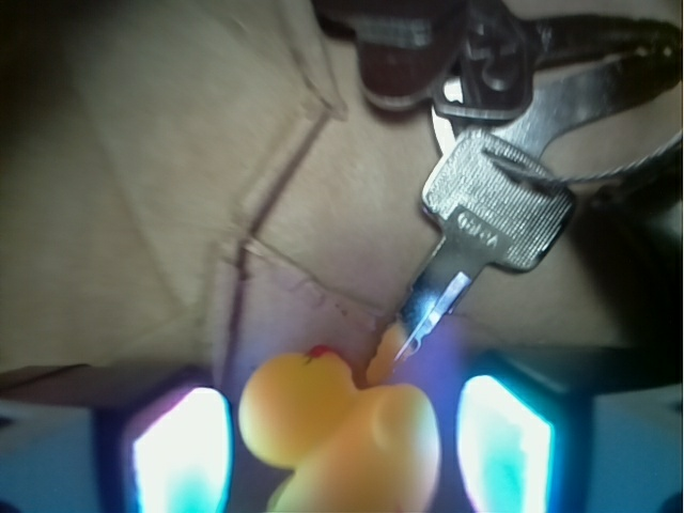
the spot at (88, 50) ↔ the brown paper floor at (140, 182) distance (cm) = 4.0
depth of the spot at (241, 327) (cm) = 8.4
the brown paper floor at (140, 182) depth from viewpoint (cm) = 8.6
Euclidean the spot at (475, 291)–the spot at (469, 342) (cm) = 1.1
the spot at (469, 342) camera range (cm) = 7.5
